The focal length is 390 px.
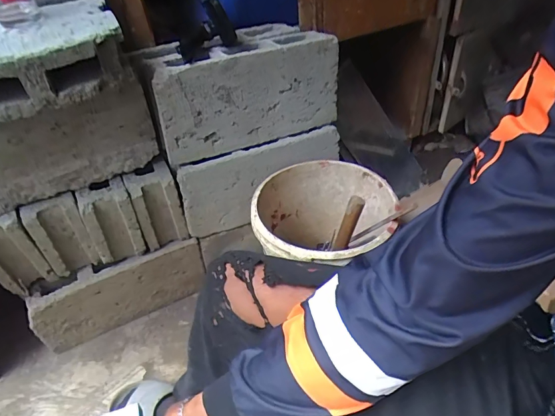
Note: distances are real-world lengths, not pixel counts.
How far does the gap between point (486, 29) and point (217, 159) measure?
112.6 cm

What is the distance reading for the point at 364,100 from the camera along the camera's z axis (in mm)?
1373

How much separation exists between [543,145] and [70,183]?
79.1 centimetres

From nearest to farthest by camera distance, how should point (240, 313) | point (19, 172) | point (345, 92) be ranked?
point (240, 313) < point (19, 172) < point (345, 92)

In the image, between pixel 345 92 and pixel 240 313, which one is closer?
pixel 240 313

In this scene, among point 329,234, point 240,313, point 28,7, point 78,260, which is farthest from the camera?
point 329,234

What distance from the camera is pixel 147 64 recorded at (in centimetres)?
74.9

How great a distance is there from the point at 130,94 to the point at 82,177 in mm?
200

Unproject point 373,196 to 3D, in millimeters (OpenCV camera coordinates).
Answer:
(219, -27, 885)

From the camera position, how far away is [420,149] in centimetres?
165.8

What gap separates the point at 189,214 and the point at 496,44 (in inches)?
50.03

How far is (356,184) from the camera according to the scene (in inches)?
36.40

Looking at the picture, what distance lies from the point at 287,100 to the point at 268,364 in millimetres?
630

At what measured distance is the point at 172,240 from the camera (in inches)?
37.19

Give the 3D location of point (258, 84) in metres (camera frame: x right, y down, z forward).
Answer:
(-0.039, -0.256, 0.804)

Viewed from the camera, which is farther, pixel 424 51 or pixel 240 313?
pixel 424 51

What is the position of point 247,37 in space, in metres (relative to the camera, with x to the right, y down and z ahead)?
(-0.069, -0.388, 0.882)

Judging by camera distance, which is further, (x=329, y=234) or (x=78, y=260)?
(x=329, y=234)

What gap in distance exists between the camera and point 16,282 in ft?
2.67

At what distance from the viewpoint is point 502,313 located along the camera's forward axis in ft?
0.89

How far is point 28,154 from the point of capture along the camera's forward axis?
0.69 m

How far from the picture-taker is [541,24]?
142.1cm

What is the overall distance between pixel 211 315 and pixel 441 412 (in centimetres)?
25.1
